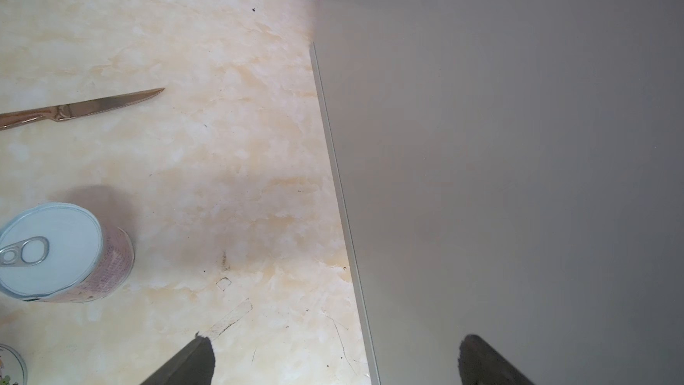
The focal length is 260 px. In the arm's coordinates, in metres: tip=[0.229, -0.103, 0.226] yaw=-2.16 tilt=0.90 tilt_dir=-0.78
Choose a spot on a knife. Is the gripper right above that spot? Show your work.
Knife: at (65, 113)
Where the gripper would land: (286, 335)
Gap right in the picture ≈ -0.272 m
Gap up in the picture ≈ 0.226 m
Picture right, in the arm's axes = (cos(yaw), sin(yaw)) = (cos(-2.16), sin(-2.16)) = (-0.556, -0.831)
Picture up, in the arm's axes = (-sin(yaw), cos(yaw)) = (0.831, -0.556)
Move = gap right × picture right + gap up × picture up = -0.272 × (-0.556, -0.831) + 0.226 × (0.831, -0.556) = (0.339, 0.100) m
New position = tip + move = (0.229, -0.103) + (0.339, 0.100) = (0.568, -0.003) m
Distance to move = √(0.339² + 0.100²) = 0.353 m
Lined up (within 0.02 m)? 0.353 ≥ 0.02, so no
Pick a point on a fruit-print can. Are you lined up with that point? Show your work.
Fruit-print can: at (60, 255)
Where the gripper would land: (286, 335)
Gap right in the picture ≈ -0.191 m
Gap up in the picture ≈ 0.060 m
Picture right, in the arm's axes = (cos(yaw), sin(yaw)) = (cos(-2.16), sin(-2.16)) = (-0.556, -0.831)
Picture up, in the arm's axes = (-sin(yaw), cos(yaw)) = (0.831, -0.556)
Move = gap right × picture right + gap up × picture up = -0.191 × (-0.556, -0.831) + 0.060 × (0.831, -0.556) = (0.156, 0.125) m
New position = tip + move = (0.229, -0.103) + (0.156, 0.125) = (0.385, 0.022) m
Distance to move = √(0.156² + 0.125²) = 0.200 m
Lined up (within 0.02 m)? 0.200 ≥ 0.02, so no
